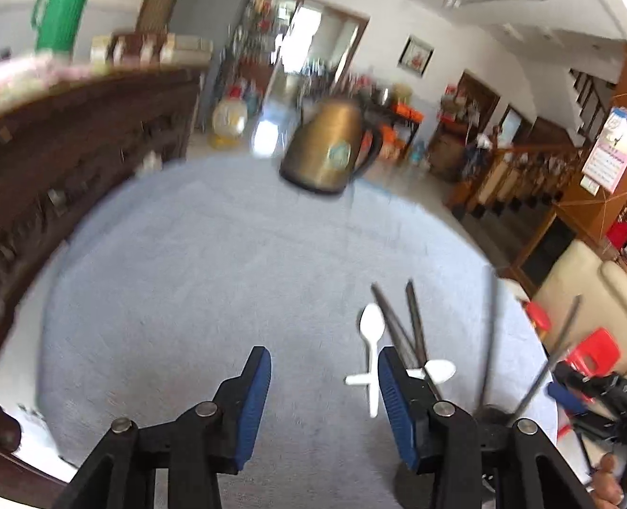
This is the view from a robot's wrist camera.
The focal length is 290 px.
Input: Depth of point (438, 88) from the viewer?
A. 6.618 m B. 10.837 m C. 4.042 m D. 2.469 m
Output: C
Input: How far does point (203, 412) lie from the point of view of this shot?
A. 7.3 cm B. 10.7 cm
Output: A
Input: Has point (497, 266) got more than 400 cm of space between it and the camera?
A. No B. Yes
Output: A
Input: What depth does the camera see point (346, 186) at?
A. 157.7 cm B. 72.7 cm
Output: B
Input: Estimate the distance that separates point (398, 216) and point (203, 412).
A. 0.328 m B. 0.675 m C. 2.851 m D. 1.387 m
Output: B
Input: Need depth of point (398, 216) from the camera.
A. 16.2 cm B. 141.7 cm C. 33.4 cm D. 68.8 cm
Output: D
